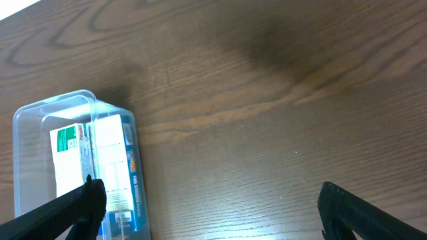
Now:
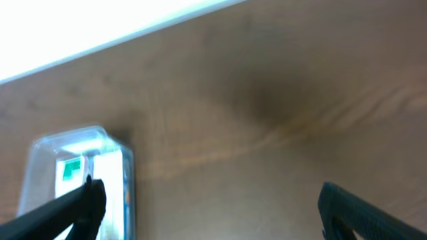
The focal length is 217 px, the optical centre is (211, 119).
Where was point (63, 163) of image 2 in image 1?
[55, 132]
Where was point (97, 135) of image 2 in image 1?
[88, 99]
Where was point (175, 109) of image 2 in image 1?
[177, 60]
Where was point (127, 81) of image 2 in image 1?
[116, 27]
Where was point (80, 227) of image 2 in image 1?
on the gripper
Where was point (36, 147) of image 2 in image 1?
[18, 117]
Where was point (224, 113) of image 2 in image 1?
[238, 63]
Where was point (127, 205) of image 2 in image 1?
[133, 174]
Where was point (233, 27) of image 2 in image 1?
out of view
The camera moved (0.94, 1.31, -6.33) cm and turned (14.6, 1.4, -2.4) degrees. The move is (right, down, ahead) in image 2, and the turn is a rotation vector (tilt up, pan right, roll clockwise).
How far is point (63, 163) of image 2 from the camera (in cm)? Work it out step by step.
Same point in image 1: (55, 132)
Lens distortion: small
With the camera's turn undone = (55, 132) rotated by (-14.6, -1.4, 2.4) degrees = (38, 183)
Disparity in x = 38 - 63 = -25 px
Pixels from centre = 38 - 211 = -173 px
Depth = (focal length · move right - pixels from centre · move ahead) / disparity = (217 · 0.94 - (-173) · (-6.33)) / (-25) = (203.98 - 1095.09) / (-25) = -891.11 / (-25) = 35.6 cm
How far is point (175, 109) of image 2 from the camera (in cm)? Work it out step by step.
Same point in image 1: (177, 60)
Lens distortion: small
With the camera's turn undone = (177, 60) rotated by (-14.6, -1.4, 2.4) degrees = (174, 115)
Disparity in y = 115 - 109 = 6 px, too small to triangulate
Estimated depth ≈ 42.1 cm
